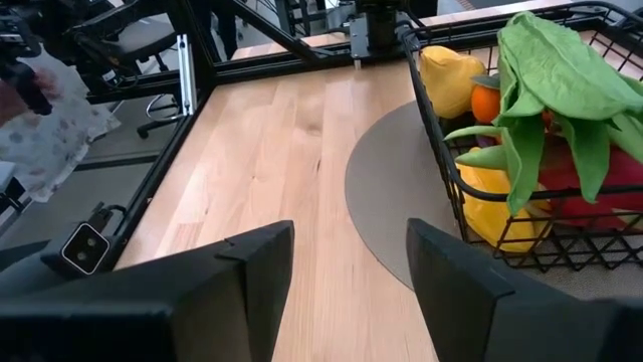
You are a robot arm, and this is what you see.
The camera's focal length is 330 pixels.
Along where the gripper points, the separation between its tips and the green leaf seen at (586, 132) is 8.5 centimeters.
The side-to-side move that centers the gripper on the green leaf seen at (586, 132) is 13.9 centimeters right.
